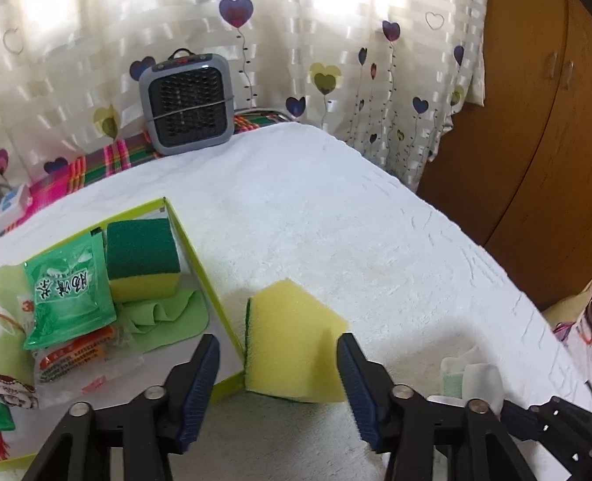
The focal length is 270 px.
Range to pixel x=131, y=332 (centimeters)? 13.6
Which is farther out, the sponge at x=293, y=345 or pixel x=486, y=255? pixel x=486, y=255
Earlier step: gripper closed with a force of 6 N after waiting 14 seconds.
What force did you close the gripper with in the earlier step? The gripper was closed with a force of 6 N.
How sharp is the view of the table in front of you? Fairly clear and in focus
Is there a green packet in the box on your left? Yes, a green packet is lying in the box.
Depth check: which is nearer the camera, the white cloth at x=321, y=235 or pixel x=277, y=126? white cloth at x=321, y=235
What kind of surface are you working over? A table with a white covering
